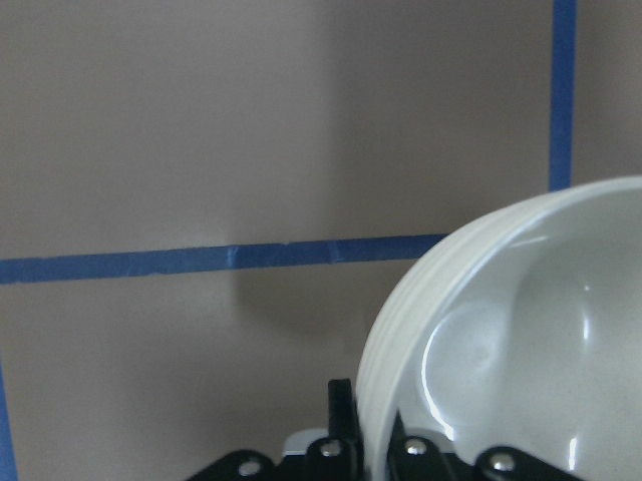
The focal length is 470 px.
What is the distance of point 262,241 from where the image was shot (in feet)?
0.625

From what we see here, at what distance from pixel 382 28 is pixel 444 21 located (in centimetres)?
2.6

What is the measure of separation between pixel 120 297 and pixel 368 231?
0.104 metres

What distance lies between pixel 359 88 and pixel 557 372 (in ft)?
0.469

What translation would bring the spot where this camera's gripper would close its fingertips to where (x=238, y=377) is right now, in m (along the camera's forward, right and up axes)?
(0.037, -0.049, 0.000)

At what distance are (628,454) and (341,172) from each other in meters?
0.157

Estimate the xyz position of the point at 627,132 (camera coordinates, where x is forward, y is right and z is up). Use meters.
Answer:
(0.199, 0.130, 0.047)

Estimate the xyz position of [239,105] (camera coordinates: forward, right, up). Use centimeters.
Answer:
(18.3, -3.3, 5.4)

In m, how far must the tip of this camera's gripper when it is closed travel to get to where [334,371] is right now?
0.041

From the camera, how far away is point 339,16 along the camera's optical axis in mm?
183

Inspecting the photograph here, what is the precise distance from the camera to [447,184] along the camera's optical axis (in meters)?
0.195

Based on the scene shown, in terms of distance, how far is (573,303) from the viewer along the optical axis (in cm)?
19.0

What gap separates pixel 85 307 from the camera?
187 millimetres

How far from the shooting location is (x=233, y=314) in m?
0.193

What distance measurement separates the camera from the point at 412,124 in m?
0.190

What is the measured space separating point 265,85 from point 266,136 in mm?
20

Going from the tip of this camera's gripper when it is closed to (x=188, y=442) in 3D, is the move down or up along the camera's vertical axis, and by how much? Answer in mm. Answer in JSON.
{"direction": "down", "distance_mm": 28}

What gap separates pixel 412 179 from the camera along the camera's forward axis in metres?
0.193

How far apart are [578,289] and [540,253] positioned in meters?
0.022

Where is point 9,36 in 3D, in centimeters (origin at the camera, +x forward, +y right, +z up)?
(17.3, -11.7, 7.7)

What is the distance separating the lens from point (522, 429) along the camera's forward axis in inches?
7.65

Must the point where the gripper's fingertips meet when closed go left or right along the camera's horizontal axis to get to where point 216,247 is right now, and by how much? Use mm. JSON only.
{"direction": "left", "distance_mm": 56}
